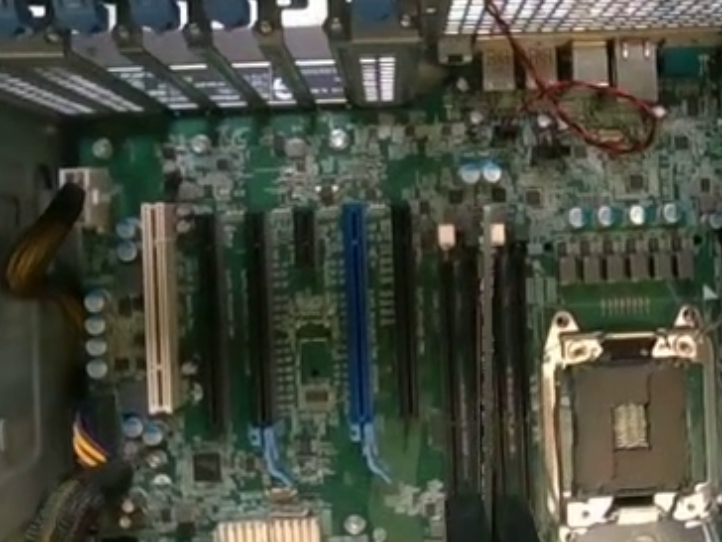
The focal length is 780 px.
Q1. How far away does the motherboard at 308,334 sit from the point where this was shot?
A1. Somewhere near 0.339 m.

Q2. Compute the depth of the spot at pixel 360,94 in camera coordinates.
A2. The depth is 0.307 m.

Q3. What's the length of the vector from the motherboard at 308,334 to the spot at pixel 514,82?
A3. About 0.139 m, straight-line.

